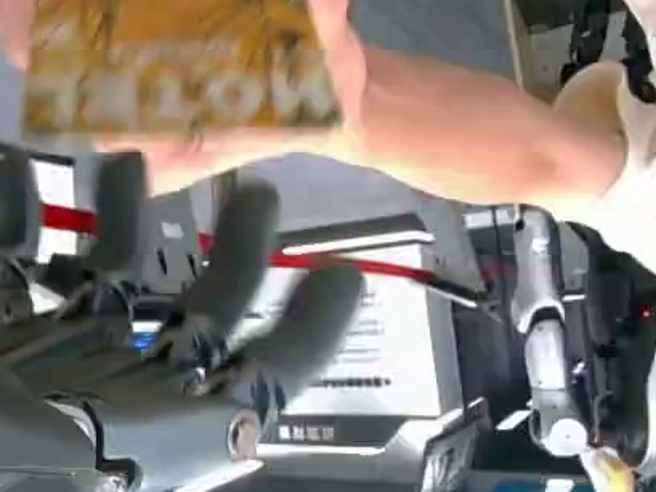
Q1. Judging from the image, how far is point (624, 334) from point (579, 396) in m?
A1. 0.18 metres

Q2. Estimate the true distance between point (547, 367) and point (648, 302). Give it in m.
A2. 0.26 metres

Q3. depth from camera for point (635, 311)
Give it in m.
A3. 1.76 metres

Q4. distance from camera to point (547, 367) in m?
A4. 1.75 metres

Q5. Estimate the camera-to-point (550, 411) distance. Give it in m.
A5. 1.74 metres

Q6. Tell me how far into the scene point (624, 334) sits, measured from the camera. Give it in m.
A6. 1.77 metres

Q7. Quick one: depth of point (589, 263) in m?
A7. 1.81 metres

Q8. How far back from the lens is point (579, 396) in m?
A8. 1.76 metres

